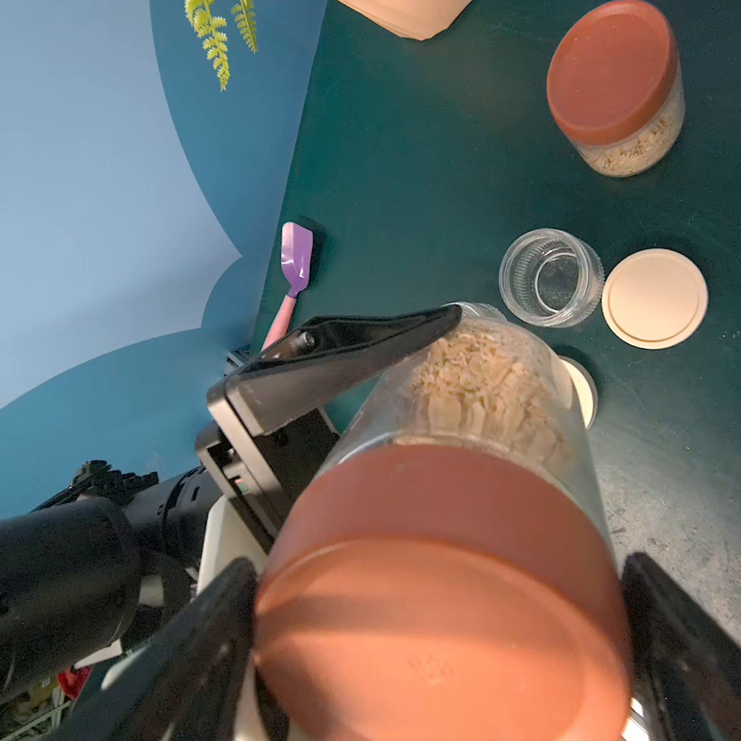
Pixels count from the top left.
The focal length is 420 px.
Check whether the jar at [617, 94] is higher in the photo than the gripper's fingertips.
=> yes
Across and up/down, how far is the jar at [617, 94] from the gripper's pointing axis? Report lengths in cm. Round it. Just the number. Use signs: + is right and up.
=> (+12, +10)
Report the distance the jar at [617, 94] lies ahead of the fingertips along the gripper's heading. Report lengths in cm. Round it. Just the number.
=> 26
